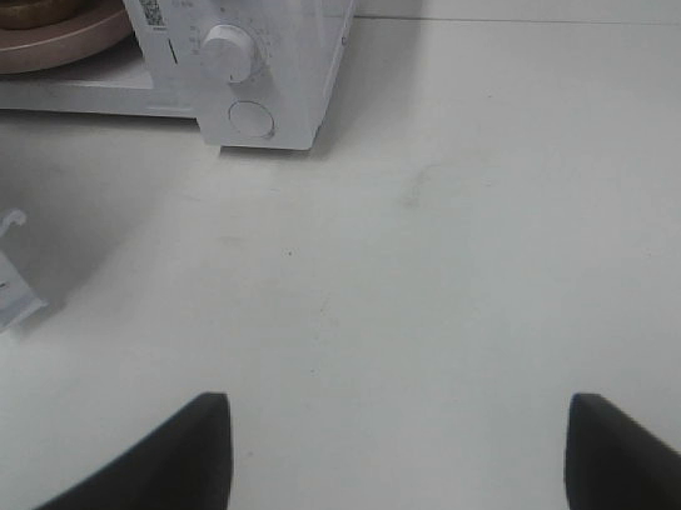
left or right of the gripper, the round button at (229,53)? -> left
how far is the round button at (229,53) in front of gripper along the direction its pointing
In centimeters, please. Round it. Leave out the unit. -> 36
